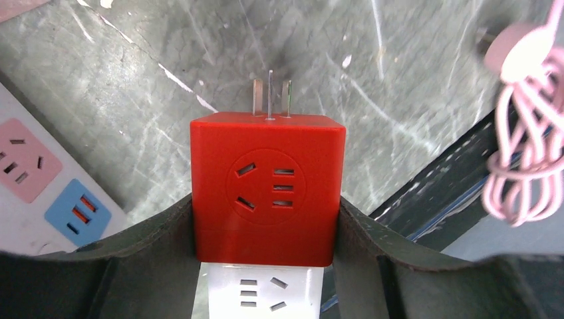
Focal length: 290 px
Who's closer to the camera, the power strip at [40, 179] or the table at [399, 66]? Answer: power strip
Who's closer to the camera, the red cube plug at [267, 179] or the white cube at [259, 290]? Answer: red cube plug
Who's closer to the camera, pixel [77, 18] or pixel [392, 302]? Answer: pixel [392, 302]
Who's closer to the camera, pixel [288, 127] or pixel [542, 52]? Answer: pixel [288, 127]
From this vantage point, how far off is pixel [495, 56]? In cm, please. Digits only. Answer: 19.2
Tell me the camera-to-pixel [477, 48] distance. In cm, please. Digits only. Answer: 21.5
